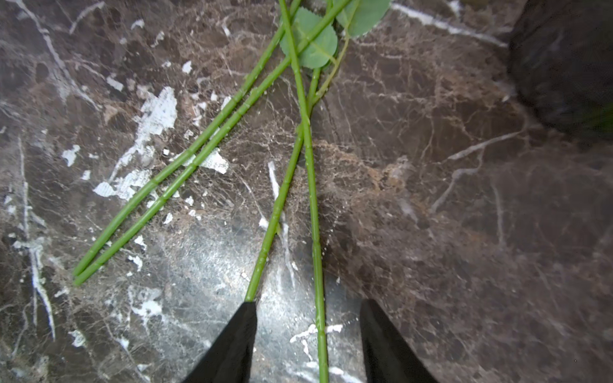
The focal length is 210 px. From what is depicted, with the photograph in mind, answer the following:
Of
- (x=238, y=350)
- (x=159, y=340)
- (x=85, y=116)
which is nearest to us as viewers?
(x=238, y=350)

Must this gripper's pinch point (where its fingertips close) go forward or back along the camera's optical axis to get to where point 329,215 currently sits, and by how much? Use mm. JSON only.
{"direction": "forward", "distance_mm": 56}

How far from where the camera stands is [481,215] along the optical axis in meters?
0.136

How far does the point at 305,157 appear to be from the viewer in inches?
5.98

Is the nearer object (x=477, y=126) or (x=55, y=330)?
(x=477, y=126)

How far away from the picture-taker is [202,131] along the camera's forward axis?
0.169 meters

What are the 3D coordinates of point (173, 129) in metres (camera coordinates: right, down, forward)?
(-0.105, -0.047, 0.173)

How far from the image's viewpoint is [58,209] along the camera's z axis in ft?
0.611

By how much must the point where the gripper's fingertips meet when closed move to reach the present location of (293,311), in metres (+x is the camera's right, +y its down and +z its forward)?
(-0.008, 0.028, 0.056)

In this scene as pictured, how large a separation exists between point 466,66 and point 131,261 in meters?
0.282

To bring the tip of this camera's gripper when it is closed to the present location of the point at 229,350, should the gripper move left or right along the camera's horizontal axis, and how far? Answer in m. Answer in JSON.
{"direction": "left", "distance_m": 0.026}

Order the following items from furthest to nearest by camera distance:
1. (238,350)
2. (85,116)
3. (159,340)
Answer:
(85,116)
(159,340)
(238,350)

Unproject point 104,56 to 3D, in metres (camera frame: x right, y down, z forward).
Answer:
(-0.174, -0.110, 0.187)

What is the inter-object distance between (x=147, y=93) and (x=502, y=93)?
262 millimetres

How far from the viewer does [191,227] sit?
167mm

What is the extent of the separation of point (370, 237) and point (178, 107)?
17.6 cm

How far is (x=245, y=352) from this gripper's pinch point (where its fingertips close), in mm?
28

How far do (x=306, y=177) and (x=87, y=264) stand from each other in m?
0.195

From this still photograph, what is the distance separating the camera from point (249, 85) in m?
0.164

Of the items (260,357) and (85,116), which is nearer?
(260,357)

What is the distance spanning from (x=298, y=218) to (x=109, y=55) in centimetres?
21.2

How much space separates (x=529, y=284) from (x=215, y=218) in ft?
0.692

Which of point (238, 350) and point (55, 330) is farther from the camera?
point (55, 330)

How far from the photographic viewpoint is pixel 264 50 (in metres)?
0.165

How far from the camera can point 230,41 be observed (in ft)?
0.555

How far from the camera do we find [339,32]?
0.510 ft

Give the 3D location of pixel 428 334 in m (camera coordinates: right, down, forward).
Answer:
(0.080, 0.086, 0.138)
